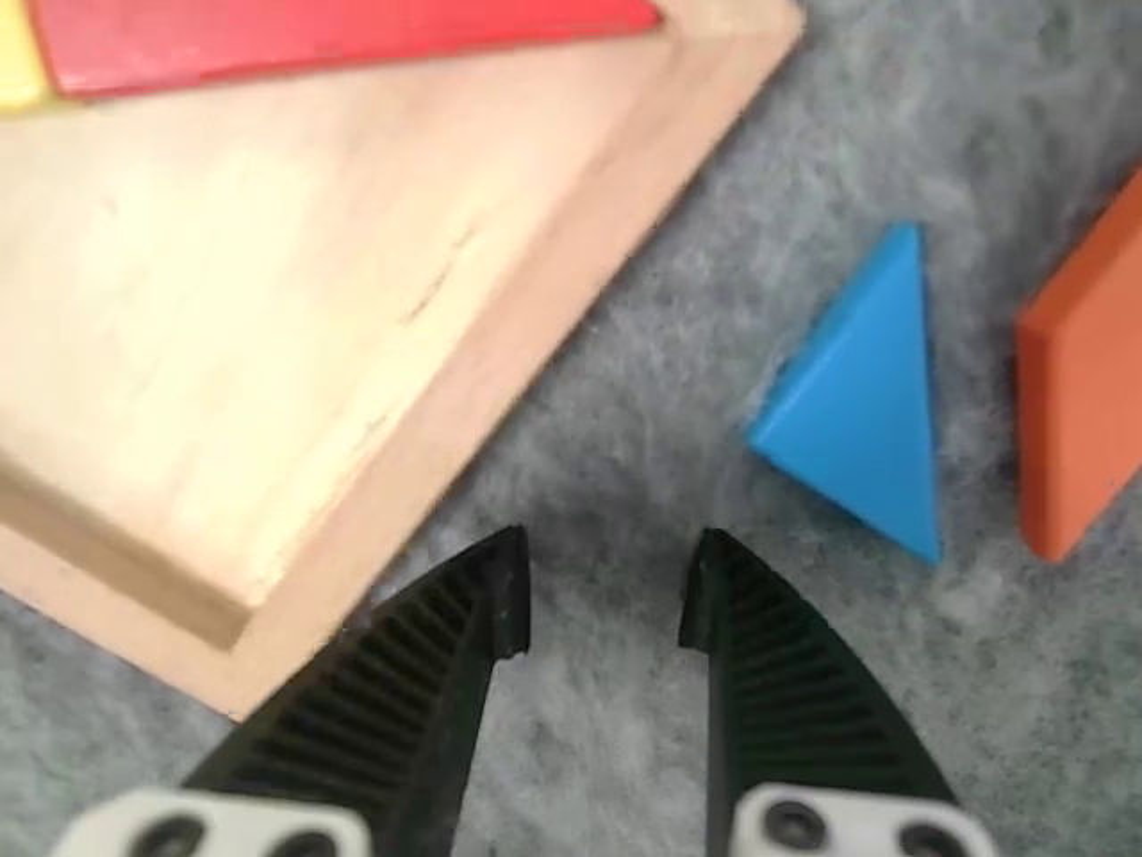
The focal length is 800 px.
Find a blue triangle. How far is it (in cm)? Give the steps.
Location: (843, 424)
Endpoints: (765, 402), (929, 392)
Size in pixels = √((929 - 765)² + (402 - 392)²) = 164 px
Actual size ≈ 2.1 cm
Depth = focal length · actual size / size in pixels = 800 · 2.1 / 164 = 10.2 cm
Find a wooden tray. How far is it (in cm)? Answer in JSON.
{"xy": [282, 293], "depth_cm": 10.5}
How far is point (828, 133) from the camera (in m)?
0.10
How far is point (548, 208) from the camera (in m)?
0.10
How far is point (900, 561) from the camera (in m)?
0.12
